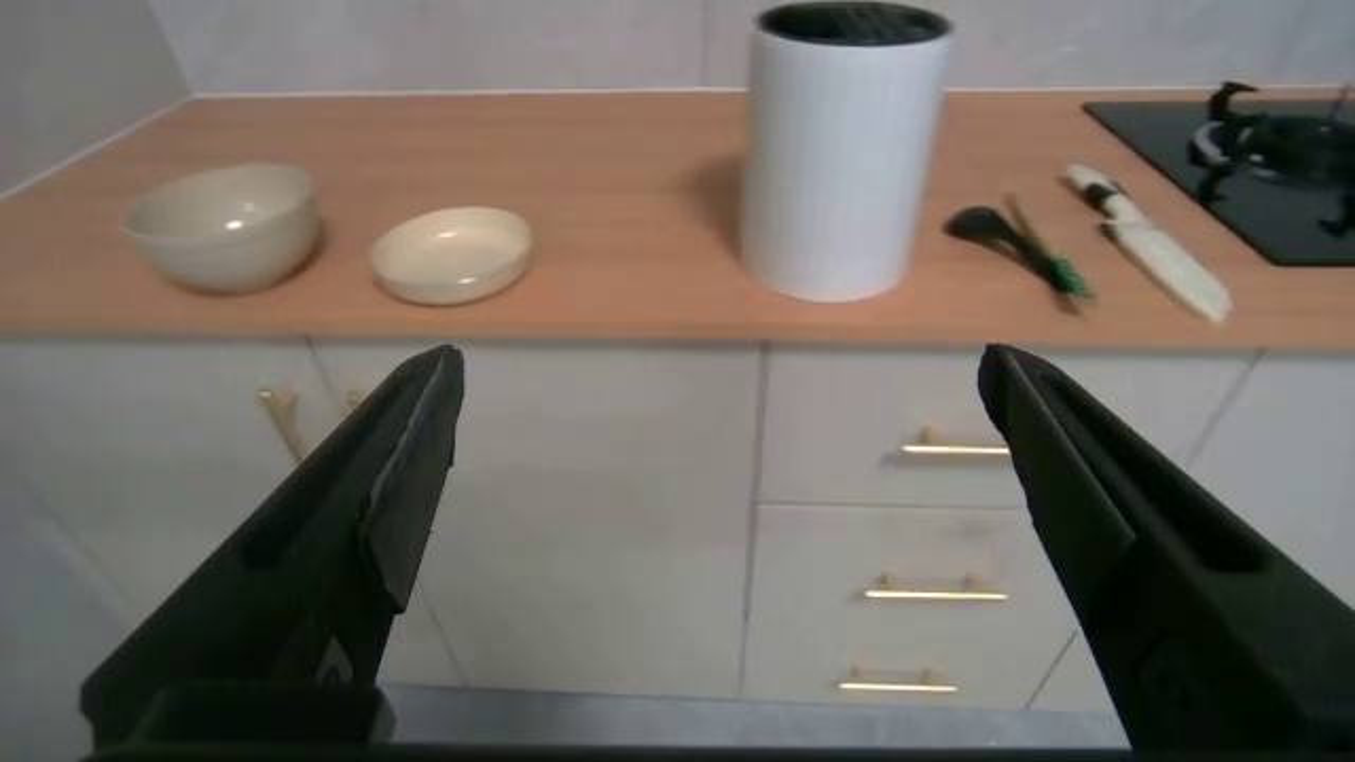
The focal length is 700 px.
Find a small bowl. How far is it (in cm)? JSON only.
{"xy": [454, 255], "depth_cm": 60.9}
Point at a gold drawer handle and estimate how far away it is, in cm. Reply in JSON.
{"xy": [892, 591], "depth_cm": 77.4}
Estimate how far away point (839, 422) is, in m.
0.612
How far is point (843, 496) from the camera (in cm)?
68.2
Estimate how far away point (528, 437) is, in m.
0.642
